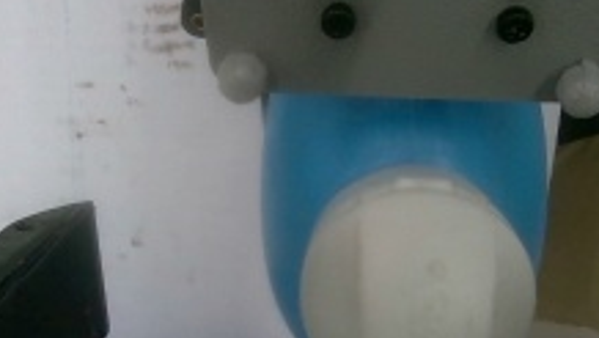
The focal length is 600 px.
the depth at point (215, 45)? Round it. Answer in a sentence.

The camera is separated from point (215, 45) by 8 cm.

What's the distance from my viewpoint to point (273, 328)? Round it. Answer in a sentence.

Along the camera's viewing axis, point (273, 328) is 39 cm out.

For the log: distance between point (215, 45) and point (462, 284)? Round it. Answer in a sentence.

Point (462, 284) lies at a distance from point (215, 45) of about 5 cm.

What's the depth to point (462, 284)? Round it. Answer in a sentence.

In camera coordinates, point (462, 284) has a depth of 8 cm.

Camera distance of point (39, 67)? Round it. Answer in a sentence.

The picture puts point (39, 67) at a depth of 36 cm.

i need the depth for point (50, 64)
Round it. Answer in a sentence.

The range from the camera to point (50, 64) is 36 cm.

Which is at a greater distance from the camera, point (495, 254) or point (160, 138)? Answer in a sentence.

Checking point (495, 254) against point (160, 138), the farther from the camera turns out to be point (160, 138).

